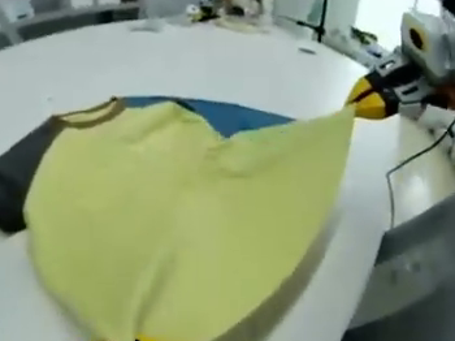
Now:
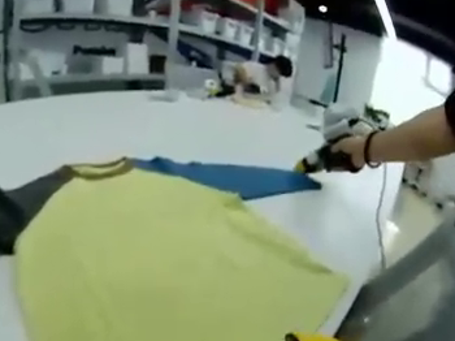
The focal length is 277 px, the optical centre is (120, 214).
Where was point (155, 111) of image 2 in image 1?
[137, 43]
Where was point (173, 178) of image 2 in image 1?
[171, 116]
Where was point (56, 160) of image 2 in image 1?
[41, 111]
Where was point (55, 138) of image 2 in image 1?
[35, 89]
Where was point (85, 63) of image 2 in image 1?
[51, 1]
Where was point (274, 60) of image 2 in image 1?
out of view
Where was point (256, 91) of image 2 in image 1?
[240, 13]
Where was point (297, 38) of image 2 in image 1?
out of view
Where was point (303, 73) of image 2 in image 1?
out of view
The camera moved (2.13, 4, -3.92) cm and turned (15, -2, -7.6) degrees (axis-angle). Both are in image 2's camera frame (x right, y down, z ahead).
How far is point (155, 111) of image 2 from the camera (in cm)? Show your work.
Same point in image 1: (137, 43)
Lens distortion: too large to triangulate
Depth ≈ 91.3 cm
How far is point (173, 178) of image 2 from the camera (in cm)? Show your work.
Same point in image 1: (171, 116)
Lens distortion: too large to triangulate
Depth ≈ 47.3 cm
